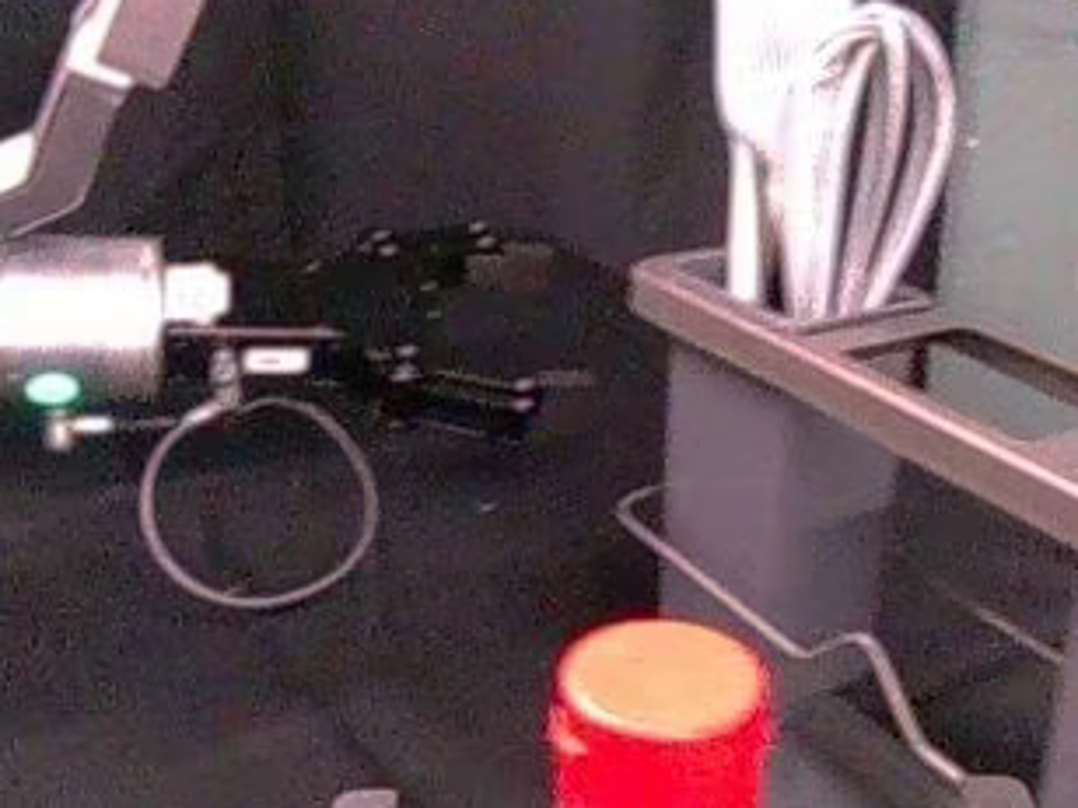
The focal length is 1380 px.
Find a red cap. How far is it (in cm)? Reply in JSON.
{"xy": [663, 718], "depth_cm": 18.5}
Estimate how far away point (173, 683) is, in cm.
48.1
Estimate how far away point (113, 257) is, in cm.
47.2
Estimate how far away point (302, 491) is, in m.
0.609
